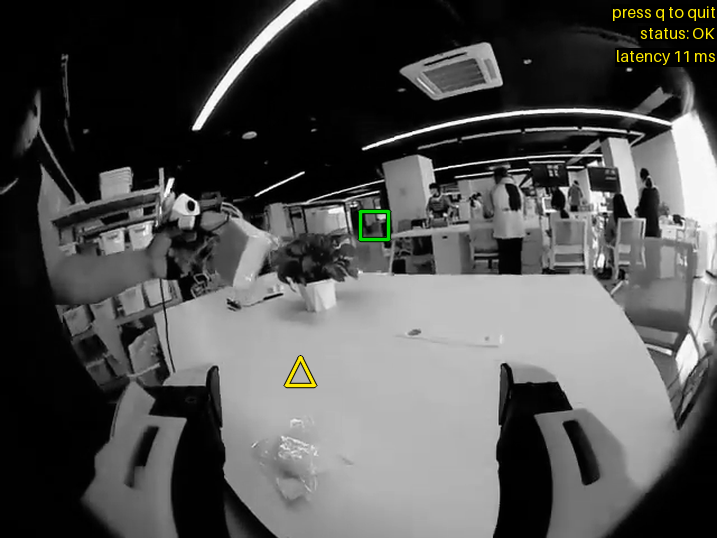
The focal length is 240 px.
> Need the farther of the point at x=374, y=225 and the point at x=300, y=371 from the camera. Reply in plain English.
The point at x=374, y=225 is further away.
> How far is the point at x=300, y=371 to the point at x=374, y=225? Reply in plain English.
I'd say 5.65 m.
